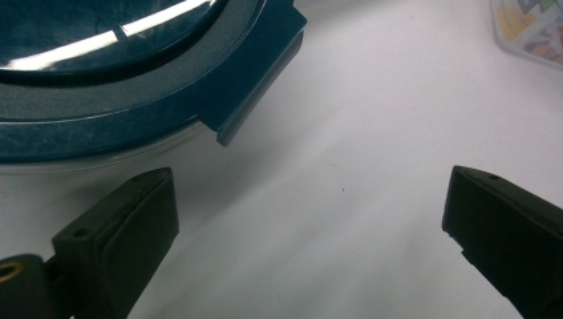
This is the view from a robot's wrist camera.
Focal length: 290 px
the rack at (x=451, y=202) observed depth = rack not visible
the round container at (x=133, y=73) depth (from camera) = 3.1 inches
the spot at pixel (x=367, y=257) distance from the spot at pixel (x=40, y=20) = 5.7 inches
